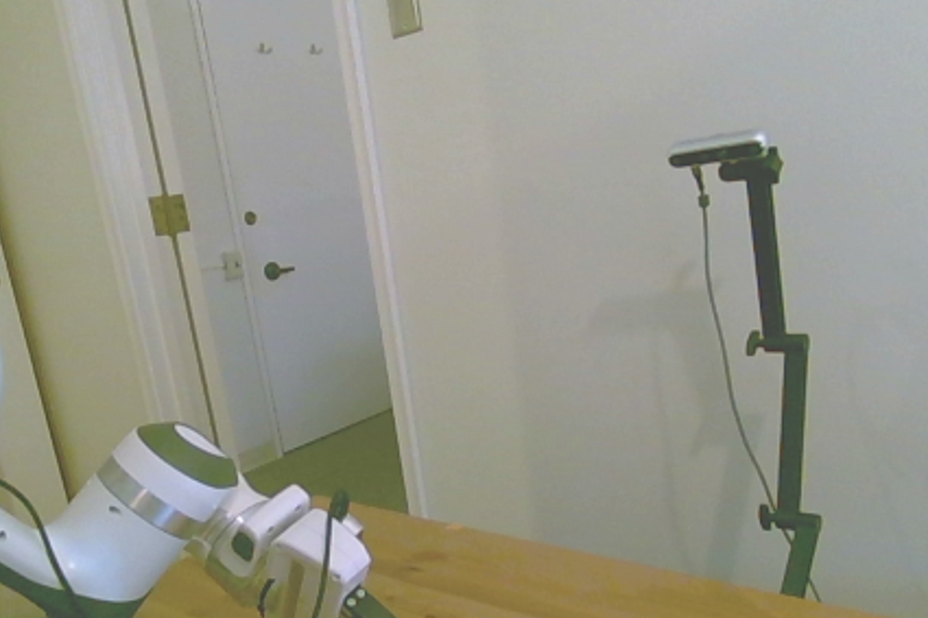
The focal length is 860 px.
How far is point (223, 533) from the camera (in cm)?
74.5
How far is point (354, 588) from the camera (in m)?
0.71
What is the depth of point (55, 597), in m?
0.66
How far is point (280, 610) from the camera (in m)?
0.78
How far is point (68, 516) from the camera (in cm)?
68.2
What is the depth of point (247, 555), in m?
0.72
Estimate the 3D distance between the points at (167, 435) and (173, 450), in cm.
1.7
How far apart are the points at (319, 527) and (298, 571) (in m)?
0.05
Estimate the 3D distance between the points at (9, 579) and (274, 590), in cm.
21.0
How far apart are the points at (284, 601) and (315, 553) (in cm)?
10.7
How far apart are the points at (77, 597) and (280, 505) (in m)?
0.17
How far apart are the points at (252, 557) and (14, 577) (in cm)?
17.8
